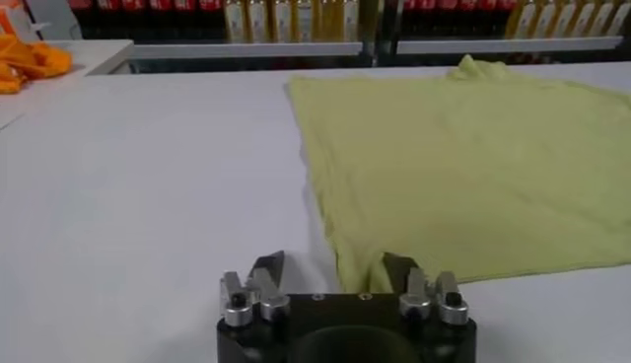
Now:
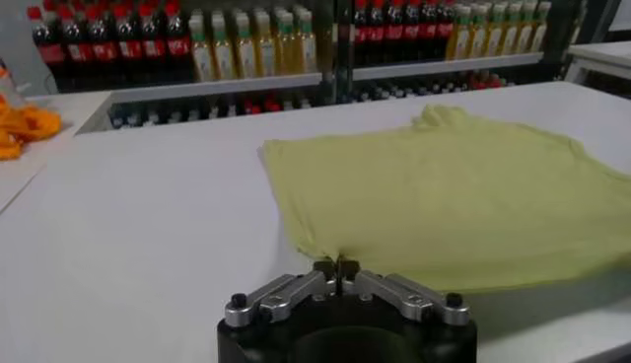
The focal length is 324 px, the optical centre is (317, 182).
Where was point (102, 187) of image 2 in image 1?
[99, 129]
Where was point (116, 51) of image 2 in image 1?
[144, 1]
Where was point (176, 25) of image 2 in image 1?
out of view
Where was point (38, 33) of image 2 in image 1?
out of view
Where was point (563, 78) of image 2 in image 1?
out of view
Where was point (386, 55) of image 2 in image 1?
[437, 28]
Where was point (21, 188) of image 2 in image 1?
[10, 123]
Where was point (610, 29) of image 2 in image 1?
out of view
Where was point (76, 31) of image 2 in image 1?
out of view
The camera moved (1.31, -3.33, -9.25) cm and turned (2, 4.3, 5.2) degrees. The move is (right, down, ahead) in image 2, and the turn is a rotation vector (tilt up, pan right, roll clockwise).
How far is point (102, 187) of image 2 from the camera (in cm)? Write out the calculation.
Match in image 1: (99, 129)
Lens distortion: small
Without the rotation = (99, 129) rotated by (-2, -4.3, -5.2) degrees = (59, 160)
Disparity in x = 59 − 102 = -43 px
Pixels from centre = 59 − 317 = -258 px
Depth = (focal length × move right − pixels from centre × move ahead) / disparity = (324 × 1.31 − (-258) × (-9.25)) / (-43) = (424.44 − 2386.5) / (-43) = -1962.06 / (-43) = 45.6 cm
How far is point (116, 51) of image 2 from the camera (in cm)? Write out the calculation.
Match in image 1: (144, 1)
Lens distortion: small
Without the rotation = (144, 1) rotated by (-2, -4.3, -5.2) degrees = (99, 25)
Disparity in y = 25 − 51 = -26 px
Pixels from centre = 25 − 182 = -157 px
Depth = (focal length × move down − pixels from centre × move ahead) / disparity = (324 × (-3.33) − (-157) × (-9.25)) / (-26) = (-1078.92 − 1452.25) / (-26) = -2531.17 / (-26) = 97.4 cm
